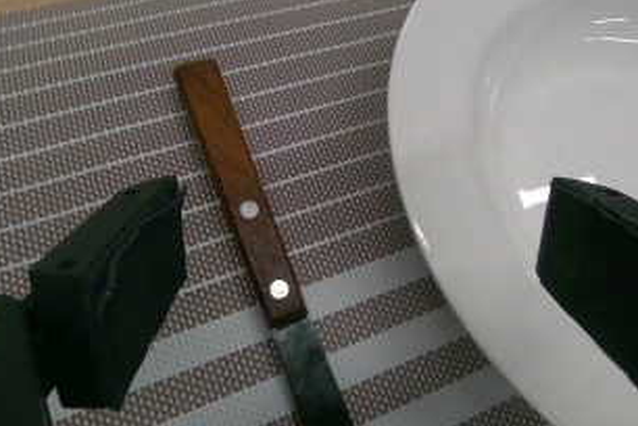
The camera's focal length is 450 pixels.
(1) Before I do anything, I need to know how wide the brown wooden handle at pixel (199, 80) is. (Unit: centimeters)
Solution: 1.3 centimeters.
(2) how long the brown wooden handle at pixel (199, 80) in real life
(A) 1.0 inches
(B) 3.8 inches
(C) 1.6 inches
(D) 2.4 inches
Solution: B
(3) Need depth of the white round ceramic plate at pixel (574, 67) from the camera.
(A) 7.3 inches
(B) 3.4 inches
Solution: A
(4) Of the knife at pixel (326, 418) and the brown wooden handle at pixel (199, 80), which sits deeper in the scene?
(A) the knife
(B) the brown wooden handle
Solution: B
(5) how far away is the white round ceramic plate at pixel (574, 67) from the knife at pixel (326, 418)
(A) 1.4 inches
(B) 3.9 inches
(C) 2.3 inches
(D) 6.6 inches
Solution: D
